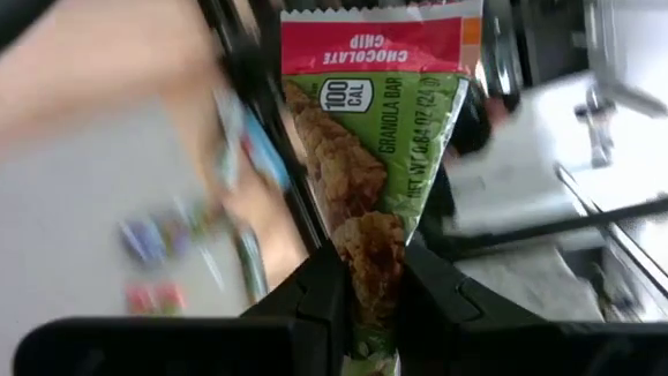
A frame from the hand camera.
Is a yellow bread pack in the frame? no
Give me the direct distance from the spot at <66, 302> to the spot at <496, 149>. I need it in metres. 3.9 meters
In terms of distance from the camera, does the spot at <583, 160> exceed the red-green granola bar? yes
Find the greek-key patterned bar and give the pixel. no greek-key patterned bar in view
For this photo, is the spot at <211, 150> or the spot at <627, 273> closer to the camera? the spot at <211, 150>
